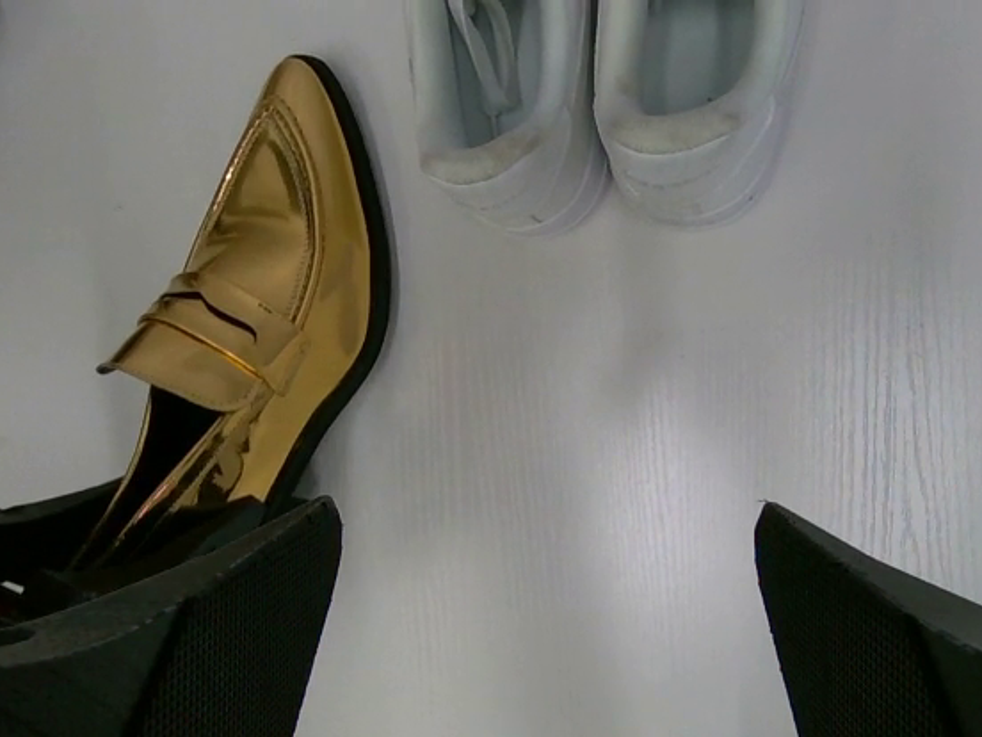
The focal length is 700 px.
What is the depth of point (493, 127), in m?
0.312
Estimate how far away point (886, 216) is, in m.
0.313
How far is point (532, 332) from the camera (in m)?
0.360
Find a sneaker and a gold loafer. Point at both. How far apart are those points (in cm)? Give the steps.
Sneaker: pixel (691, 72), depth ≈ 29.7 cm
Gold loafer: pixel (260, 339), depth ≈ 32.4 cm
Difference across the image ≈ 22.5 cm
Depth difference = 32.4 - 29.7 = 2.7 cm
Straight-line distance = √(difference across the image² + depth difference²) = √(22.5² + 2.7²) = 22.7 cm
